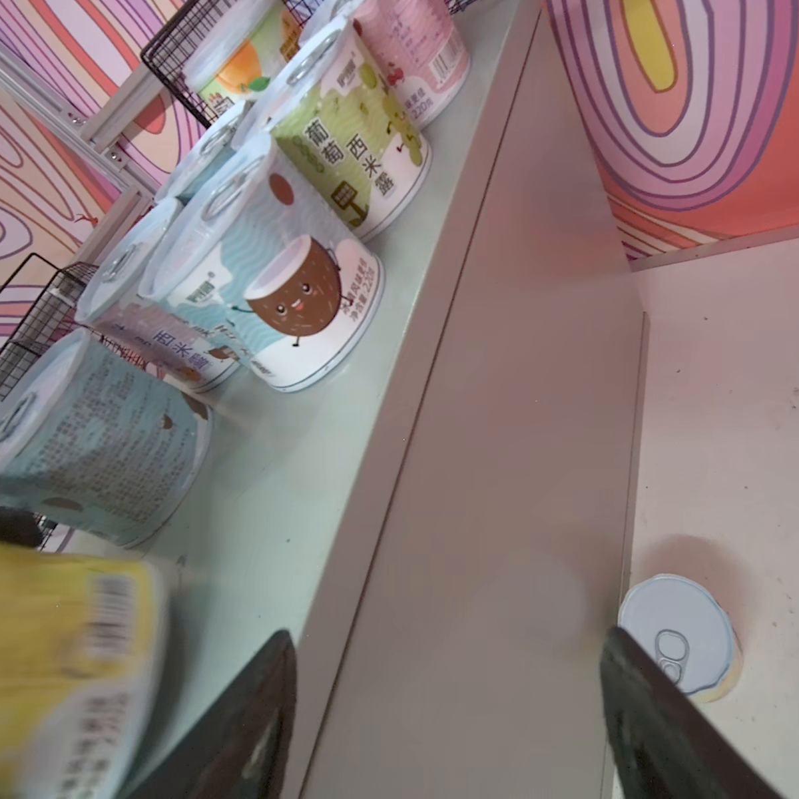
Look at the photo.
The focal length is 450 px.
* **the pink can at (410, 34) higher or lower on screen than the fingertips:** higher
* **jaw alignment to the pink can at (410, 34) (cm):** 1.1 left and 13.9 up
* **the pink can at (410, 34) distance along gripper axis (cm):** 21.6
